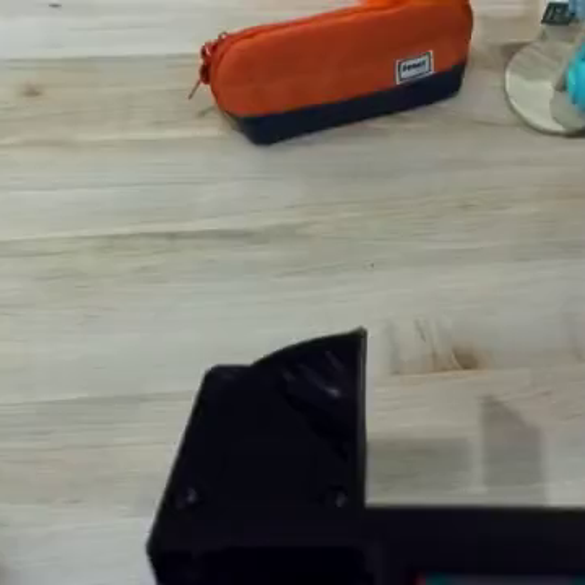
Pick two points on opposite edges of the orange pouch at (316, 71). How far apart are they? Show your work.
True size ≈ 23.3 cm
Edge pixels: (212, 96), (471, 35)
Size in pixels = √((471 − 212)² + (96 − 35)²) = 266 px
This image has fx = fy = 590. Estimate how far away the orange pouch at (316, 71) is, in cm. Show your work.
Depth = focal length × true size / size in pixels = 590 × 23.3 / 266 = 51.7 cm
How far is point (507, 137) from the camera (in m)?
0.559
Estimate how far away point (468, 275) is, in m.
0.515
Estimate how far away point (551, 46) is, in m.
0.583
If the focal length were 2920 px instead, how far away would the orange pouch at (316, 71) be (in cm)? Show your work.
Depth = focal length × true size / size in pixels = 2920 × 23.3 / 266 = 255.8 cm
